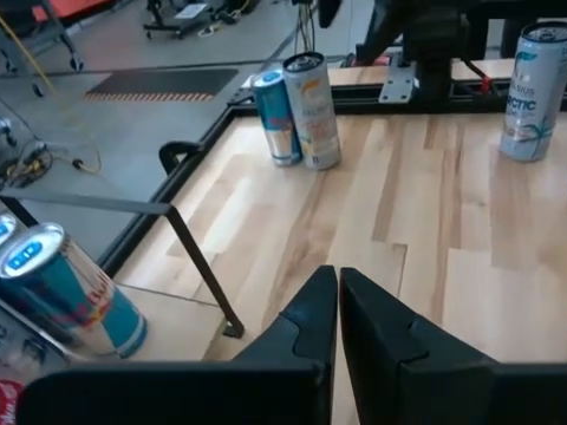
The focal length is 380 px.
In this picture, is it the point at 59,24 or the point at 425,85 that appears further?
the point at 59,24

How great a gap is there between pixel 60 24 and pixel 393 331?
489.9cm

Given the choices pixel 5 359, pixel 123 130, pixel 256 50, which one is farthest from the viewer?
pixel 256 50

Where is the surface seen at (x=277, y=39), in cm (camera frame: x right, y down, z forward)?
(-5.2, -153.3, 340.0)

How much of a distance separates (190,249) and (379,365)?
10.07 inches

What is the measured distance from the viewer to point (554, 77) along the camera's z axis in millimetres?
402

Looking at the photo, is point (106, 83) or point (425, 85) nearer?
point (425, 85)

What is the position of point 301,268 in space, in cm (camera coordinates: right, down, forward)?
(2.2, 6.5, 44.3)

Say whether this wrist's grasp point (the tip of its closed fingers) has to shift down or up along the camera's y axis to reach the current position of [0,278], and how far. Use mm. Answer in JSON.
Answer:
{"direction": "down", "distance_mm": 26}

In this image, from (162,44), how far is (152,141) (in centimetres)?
196.3

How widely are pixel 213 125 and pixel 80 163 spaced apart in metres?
2.199

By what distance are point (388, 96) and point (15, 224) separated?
0.544m

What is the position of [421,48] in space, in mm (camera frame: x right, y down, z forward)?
(197, -233, 536)

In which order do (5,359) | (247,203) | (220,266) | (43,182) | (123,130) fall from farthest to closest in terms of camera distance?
(123,130) > (43,182) > (247,203) > (220,266) > (5,359)

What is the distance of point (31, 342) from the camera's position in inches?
13.07

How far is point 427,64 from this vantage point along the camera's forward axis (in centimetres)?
57.2

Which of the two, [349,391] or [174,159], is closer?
[349,391]

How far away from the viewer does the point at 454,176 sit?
49.1cm

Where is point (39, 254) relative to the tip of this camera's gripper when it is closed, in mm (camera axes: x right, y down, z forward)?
(-191, 10, 174)

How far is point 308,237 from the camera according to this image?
476 mm

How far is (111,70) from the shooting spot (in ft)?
12.259

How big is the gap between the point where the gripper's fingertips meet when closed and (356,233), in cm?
36.1

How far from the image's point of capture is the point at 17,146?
2.936 m

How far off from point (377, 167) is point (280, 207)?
0.150 metres

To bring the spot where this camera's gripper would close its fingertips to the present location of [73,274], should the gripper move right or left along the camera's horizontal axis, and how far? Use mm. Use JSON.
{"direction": "left", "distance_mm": 174}

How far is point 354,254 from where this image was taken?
17.27 inches

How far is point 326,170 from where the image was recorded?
22.15 inches
